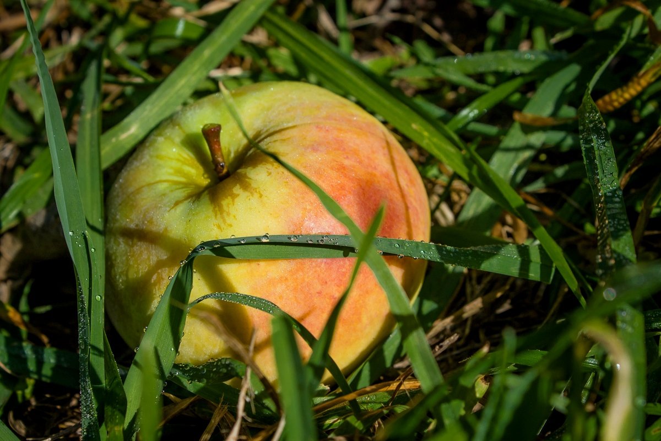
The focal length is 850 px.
larger camera distance the curved grass blade at (399, 247) or the spot at (43, 292)	The spot at (43, 292)
larger camera distance the apple stem or the spot at (8, 164)	The spot at (8, 164)
larger camera distance the apple at (261, 204) or the spot at (43, 355)	The spot at (43, 355)
distance camera to the spot at (199, 301)	180 millimetres
